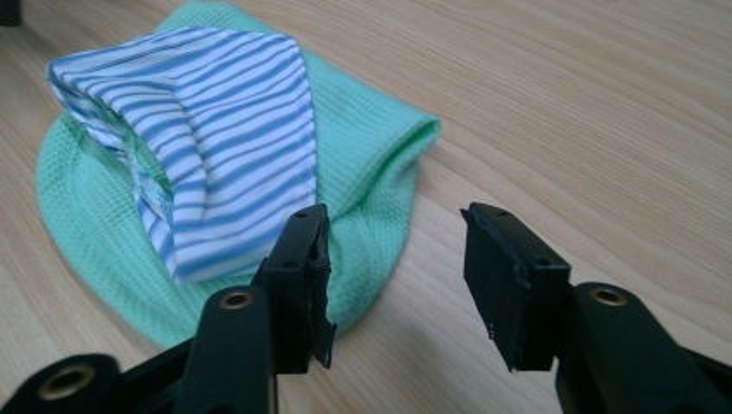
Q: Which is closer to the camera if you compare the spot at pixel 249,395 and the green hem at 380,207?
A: The spot at pixel 249,395, by the look of it.
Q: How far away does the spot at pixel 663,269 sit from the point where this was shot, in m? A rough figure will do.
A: Roughly 0.14 metres from the viewpoint.
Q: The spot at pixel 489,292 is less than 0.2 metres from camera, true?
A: Yes.
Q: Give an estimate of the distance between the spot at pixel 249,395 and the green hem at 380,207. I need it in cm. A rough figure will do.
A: Best guess: 11 centimetres.
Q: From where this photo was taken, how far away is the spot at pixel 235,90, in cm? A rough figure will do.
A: Maybe 17 centimetres.
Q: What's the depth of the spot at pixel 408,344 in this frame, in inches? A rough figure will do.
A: Roughly 5 inches.
